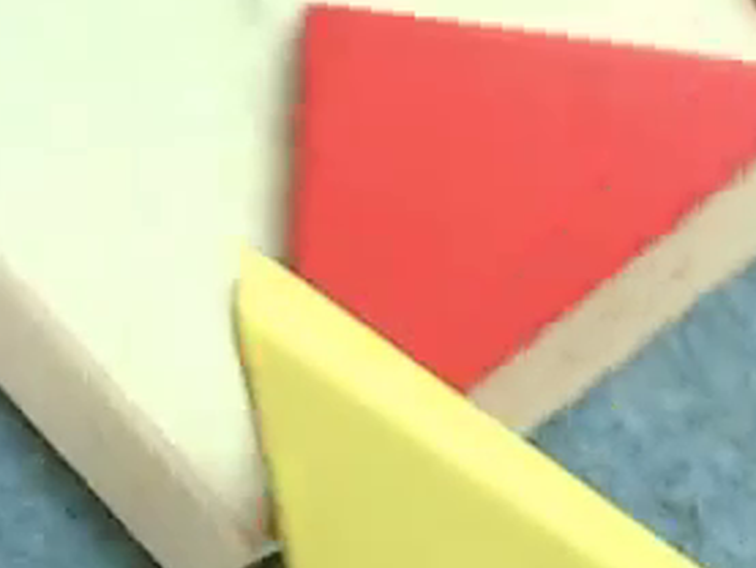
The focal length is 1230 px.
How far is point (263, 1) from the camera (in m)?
0.154
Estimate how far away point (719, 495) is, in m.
0.173
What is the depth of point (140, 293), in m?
0.162
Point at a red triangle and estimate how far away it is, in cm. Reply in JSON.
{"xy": [506, 176], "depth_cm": 15.3}
